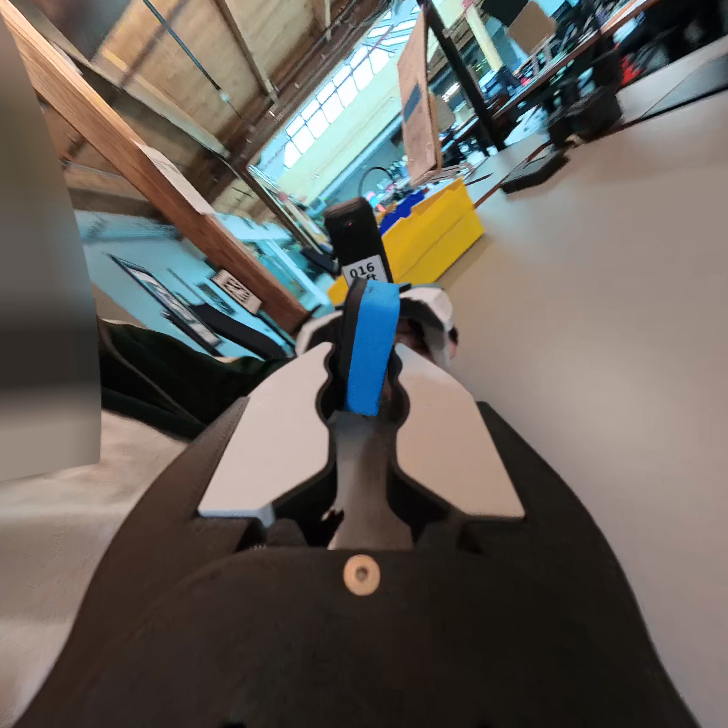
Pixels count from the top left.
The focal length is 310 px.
* **the point at (245, 68) z-depth:** 4.303 metres.
* **the point at (341, 235) depth value:** 0.272 metres.
* **closer to camera (the point at (471, 360) vs the point at (43, 57)):** The point at (471, 360).
* **nearest pick (the point at (64, 485), the point at (627, 37)):** The point at (64, 485).
* **the point at (184, 392) z distance from camera:** 0.362 metres.
